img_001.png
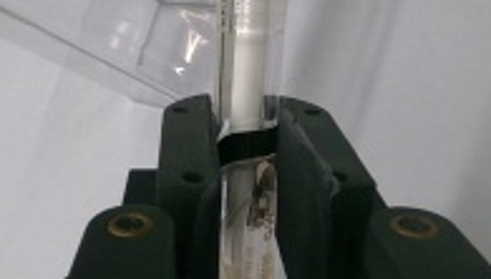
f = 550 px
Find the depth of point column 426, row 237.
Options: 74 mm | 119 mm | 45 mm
74 mm
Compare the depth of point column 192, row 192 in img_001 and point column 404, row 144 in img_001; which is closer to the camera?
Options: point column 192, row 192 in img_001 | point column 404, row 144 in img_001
point column 192, row 192 in img_001
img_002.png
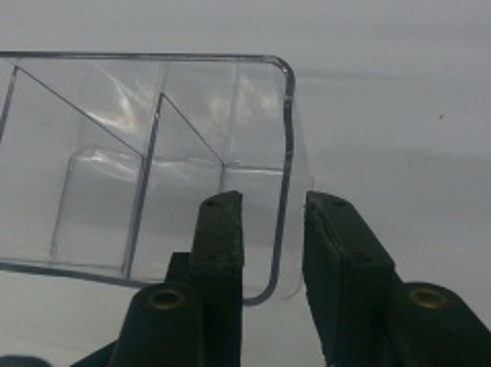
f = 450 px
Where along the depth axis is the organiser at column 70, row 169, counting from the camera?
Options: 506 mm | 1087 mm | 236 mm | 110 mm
236 mm
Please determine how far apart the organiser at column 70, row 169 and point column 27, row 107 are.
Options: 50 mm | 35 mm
50 mm
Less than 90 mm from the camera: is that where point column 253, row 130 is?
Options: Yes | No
No
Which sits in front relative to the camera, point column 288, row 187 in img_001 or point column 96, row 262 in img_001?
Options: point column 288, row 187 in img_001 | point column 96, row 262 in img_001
point column 96, row 262 in img_001
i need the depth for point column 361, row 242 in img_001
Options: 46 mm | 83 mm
83 mm
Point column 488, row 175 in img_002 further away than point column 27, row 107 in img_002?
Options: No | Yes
No
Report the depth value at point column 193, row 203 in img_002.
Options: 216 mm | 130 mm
216 mm
